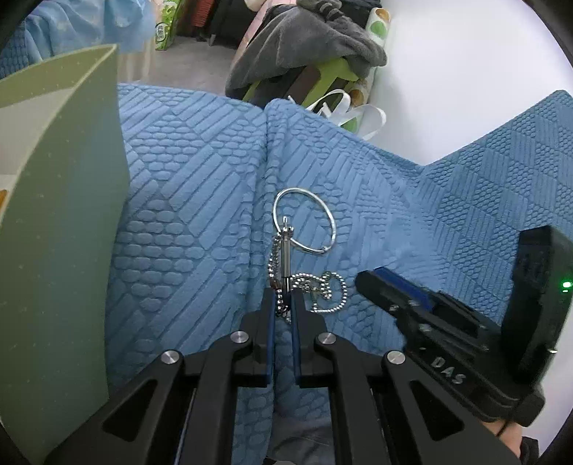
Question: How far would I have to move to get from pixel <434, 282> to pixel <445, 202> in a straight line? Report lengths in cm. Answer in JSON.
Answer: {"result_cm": 16.1}

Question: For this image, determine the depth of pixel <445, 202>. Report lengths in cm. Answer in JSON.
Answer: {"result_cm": 34.9}

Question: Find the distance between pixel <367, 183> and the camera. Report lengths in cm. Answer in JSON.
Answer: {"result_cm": 28.6}

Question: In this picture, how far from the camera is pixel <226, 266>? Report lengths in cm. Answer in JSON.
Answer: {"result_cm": 15.1}

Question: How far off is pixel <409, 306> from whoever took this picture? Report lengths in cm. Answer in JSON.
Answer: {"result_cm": 11.7}

